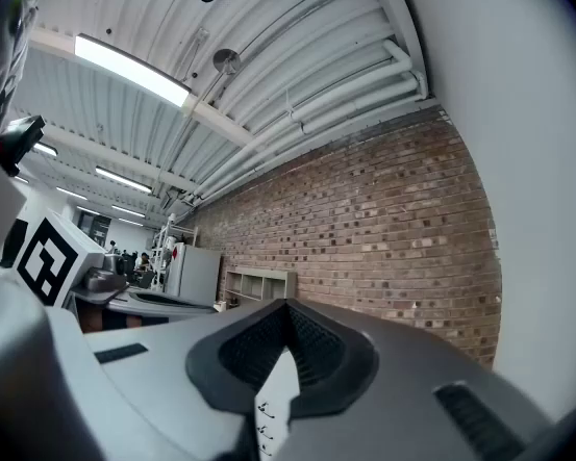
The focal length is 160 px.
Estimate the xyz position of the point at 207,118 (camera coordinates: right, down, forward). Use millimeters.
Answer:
(-779, -1089, 1228)

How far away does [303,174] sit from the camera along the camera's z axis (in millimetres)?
1481

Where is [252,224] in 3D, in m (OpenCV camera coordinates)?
(-0.415, -0.072, 1.819)

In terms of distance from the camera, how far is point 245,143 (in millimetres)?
1591

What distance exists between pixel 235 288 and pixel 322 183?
1.38 m

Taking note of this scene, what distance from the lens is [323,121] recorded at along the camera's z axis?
1103 millimetres

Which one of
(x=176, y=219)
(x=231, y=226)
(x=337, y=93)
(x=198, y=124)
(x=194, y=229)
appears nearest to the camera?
(x=337, y=93)

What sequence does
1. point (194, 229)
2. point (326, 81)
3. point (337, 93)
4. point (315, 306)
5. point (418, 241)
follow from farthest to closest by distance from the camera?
point (194, 229) > point (326, 81) > point (337, 93) > point (418, 241) > point (315, 306)

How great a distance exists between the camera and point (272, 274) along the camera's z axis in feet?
4.16

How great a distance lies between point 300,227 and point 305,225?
0.05 m

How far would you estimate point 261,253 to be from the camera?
1.60 metres

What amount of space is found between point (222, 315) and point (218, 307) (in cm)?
158.9

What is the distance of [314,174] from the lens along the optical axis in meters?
1.40

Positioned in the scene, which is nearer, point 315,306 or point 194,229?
point 315,306

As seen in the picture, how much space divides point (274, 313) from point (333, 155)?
4.822 feet

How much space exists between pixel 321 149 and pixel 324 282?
120.8 cm

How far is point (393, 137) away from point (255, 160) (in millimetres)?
1342

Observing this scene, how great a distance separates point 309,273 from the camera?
1.20 meters

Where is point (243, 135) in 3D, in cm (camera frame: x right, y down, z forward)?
(-49.7, -105.3, 155.2)

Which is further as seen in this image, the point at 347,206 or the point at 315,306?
the point at 347,206

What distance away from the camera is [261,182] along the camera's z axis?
1.91 meters

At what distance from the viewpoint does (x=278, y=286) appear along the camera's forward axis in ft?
4.33

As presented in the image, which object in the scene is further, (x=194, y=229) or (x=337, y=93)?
(x=194, y=229)
